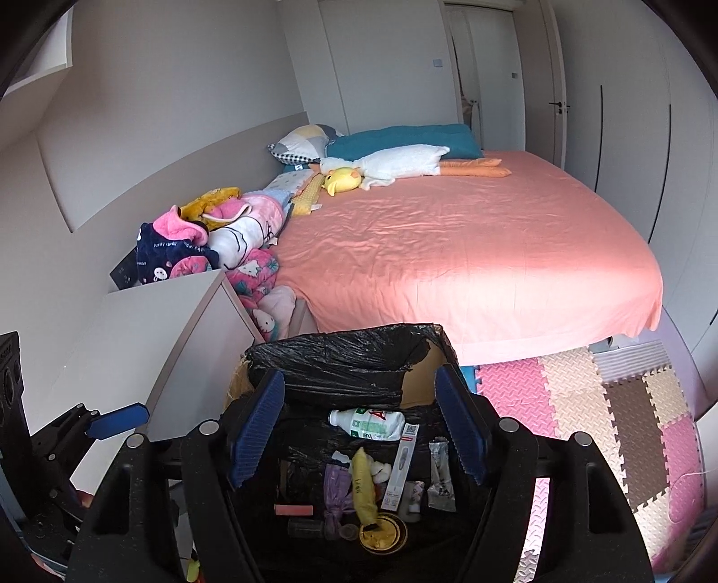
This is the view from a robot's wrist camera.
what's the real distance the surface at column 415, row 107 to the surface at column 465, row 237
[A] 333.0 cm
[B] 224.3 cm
B
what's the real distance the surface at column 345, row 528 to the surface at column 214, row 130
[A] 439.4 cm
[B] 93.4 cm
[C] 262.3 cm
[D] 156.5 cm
D
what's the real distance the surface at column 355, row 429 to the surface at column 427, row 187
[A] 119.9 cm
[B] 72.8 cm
A
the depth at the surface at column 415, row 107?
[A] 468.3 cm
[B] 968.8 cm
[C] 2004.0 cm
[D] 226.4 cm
D
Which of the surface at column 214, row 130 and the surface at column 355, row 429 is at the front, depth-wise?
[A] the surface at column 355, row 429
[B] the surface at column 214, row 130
A
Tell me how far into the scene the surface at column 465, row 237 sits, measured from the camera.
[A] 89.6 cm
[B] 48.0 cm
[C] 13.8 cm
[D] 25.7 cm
A
